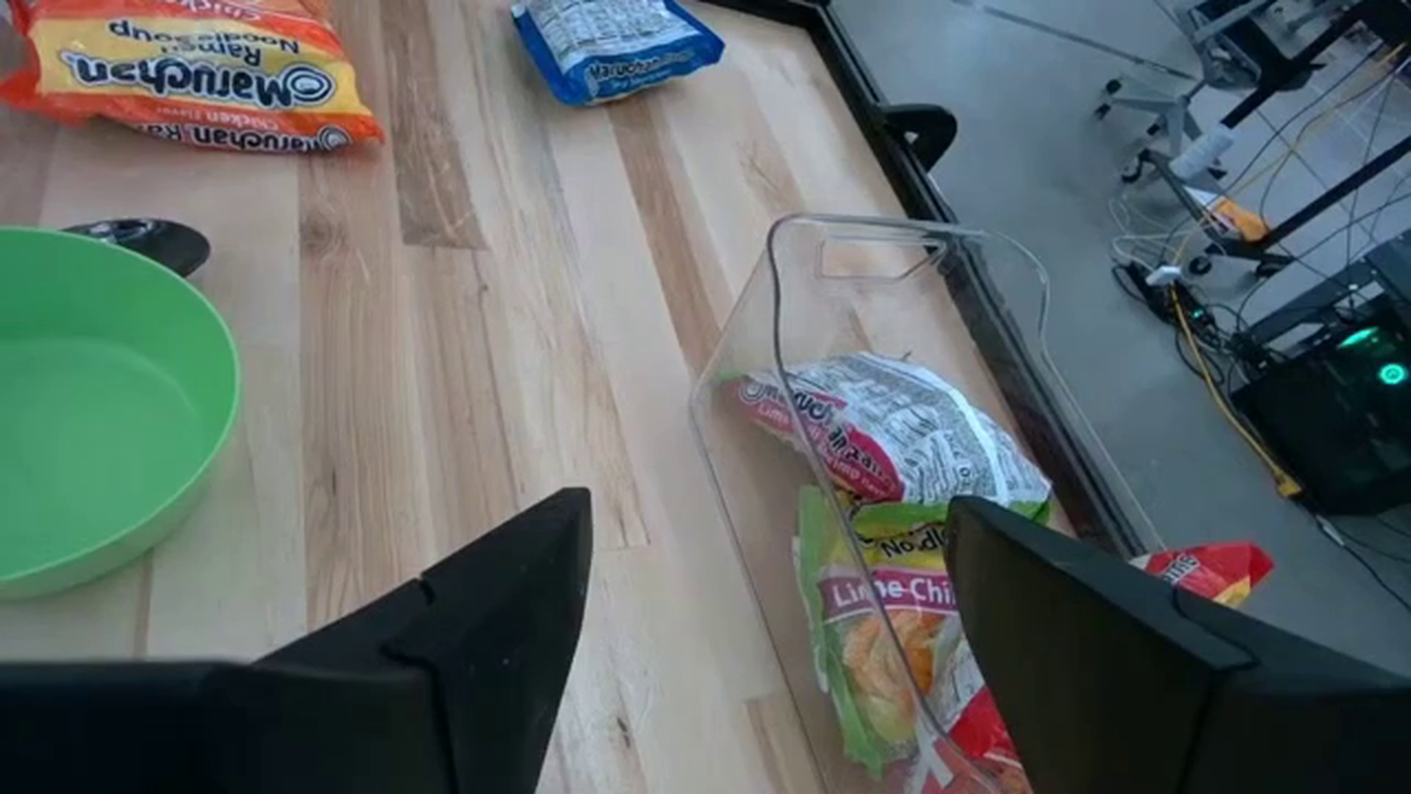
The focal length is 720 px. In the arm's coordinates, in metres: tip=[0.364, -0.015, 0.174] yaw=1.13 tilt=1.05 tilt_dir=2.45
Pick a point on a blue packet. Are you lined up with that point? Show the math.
Blue packet: pixel (609, 45)
Where the gripper would land, going straight down: (525, 754)
Offset right in the image ~ -0.017 m (measured in the arm's xy plane; from this camera angle, the point appears right of the landing spot)
Offset up in the image ~ 0.380 m
Image right, in the arm's axes = (cos(yaw), sin(yaw)) = (cos(1.13), sin(1.13)) = (0.427, 0.904)
Image up, in the arm's axes = (-sin(yaw), cos(yaw)) = (-0.904, 0.427)
Move = offset right * image right + offset up * image up = -0.017 * (0.427, 0.904) + 0.380 * (-0.904, 0.427) = (-0.351, 0.147) m
Goal = tip + move = (0.364, -0.015) + (-0.351, 0.147) = (0.013, 0.132) m
Length of the move = sqrt((-0.351)**2 + 0.147**2) = 0.381 m
Lined up (within 0.02 m)? 0.381 >= 0.02, so no
